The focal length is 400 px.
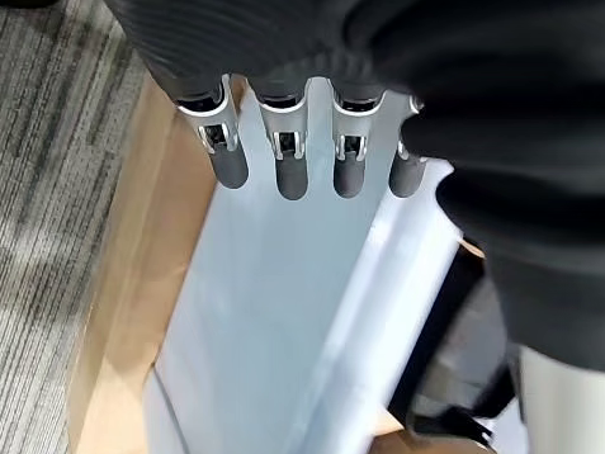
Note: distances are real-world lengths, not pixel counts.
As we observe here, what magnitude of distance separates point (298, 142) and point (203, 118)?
0.04 meters

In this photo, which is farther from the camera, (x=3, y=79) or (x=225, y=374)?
(x=3, y=79)

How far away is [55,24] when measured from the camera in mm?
485

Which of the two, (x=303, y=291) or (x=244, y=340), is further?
(x=244, y=340)

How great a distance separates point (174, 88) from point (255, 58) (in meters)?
0.03

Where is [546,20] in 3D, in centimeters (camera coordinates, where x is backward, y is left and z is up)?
(-4.5, -2.7, 2.2)

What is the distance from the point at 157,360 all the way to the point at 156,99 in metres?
0.28

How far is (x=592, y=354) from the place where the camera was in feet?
0.20

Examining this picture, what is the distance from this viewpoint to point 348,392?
0.644 ft

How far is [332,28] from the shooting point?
6.8 centimetres

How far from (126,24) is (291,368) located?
19.2 cm

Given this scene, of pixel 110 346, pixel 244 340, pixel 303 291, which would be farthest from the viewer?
pixel 110 346

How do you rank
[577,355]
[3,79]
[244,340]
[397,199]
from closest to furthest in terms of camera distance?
1. [577,355]
2. [397,199]
3. [244,340]
4. [3,79]

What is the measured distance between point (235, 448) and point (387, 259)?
17.6cm

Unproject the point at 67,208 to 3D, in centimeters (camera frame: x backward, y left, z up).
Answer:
(-53.7, 30.7, 2.3)

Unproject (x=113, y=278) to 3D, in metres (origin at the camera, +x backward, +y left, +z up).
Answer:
(-0.437, 0.206, -0.057)

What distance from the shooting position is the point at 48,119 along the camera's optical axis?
503mm

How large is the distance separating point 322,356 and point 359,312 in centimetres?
3.3

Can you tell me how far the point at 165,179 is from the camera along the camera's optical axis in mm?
380

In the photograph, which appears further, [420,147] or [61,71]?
[61,71]

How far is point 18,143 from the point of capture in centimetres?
49.8

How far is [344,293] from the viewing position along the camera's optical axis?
20.0 centimetres

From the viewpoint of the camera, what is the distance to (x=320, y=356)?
20.5 cm
